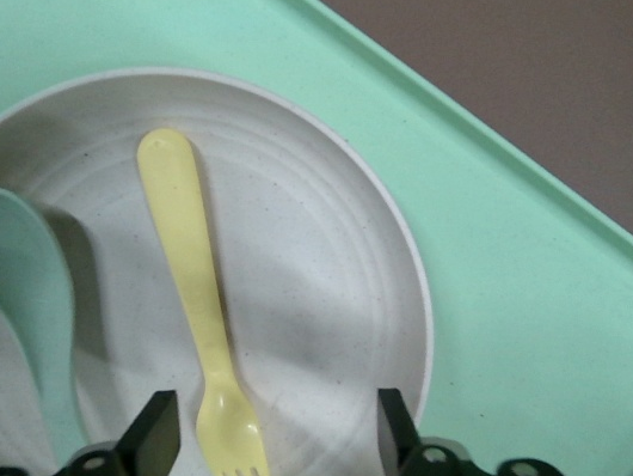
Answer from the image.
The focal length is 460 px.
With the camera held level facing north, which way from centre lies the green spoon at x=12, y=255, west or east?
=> west
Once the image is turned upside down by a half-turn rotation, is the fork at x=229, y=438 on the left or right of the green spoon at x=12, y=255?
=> left
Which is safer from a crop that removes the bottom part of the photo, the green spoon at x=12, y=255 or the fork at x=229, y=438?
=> the green spoon
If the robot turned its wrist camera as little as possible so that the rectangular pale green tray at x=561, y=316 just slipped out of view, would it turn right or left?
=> left
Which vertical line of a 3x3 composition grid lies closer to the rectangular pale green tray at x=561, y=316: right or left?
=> right
